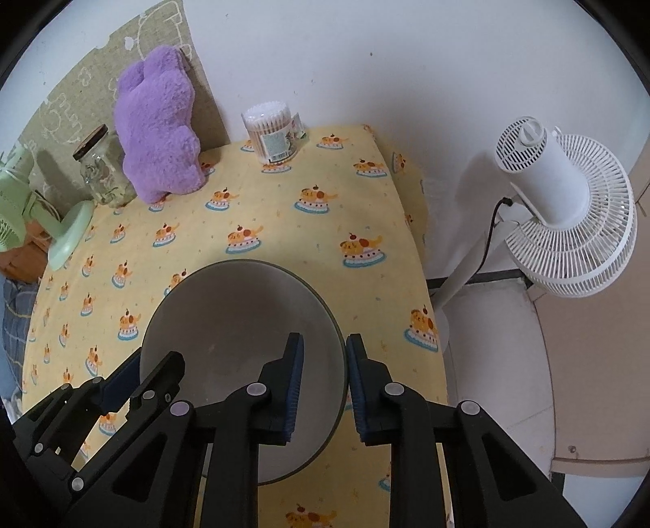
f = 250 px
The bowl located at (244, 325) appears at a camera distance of 0.158 meters.
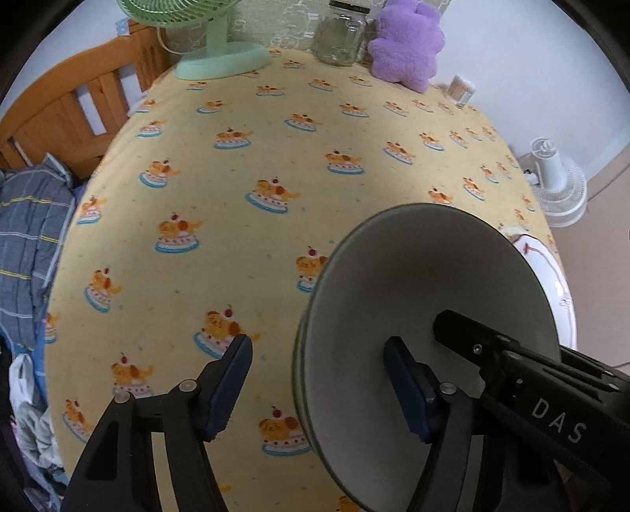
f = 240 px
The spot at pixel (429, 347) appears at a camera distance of 0.117 meters.
